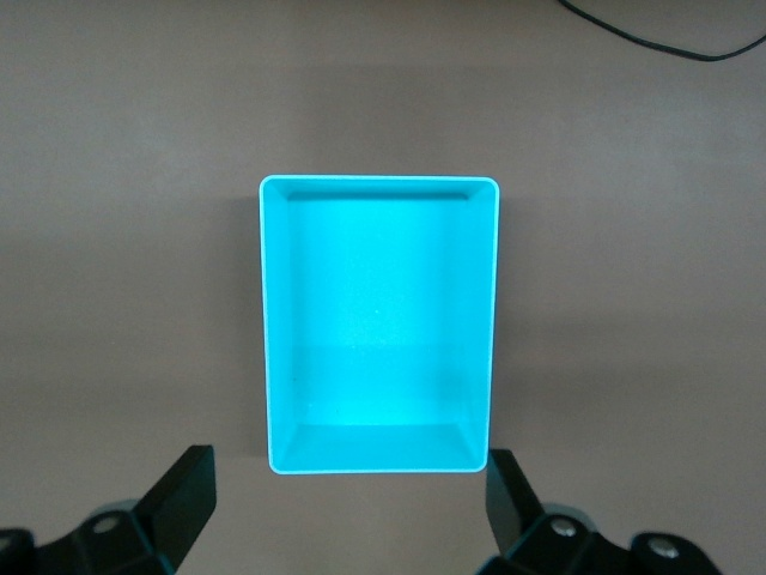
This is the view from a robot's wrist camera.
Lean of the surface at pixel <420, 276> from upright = 90 deg
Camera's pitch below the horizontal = 82 deg
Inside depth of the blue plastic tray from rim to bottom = 10.5 centimetres
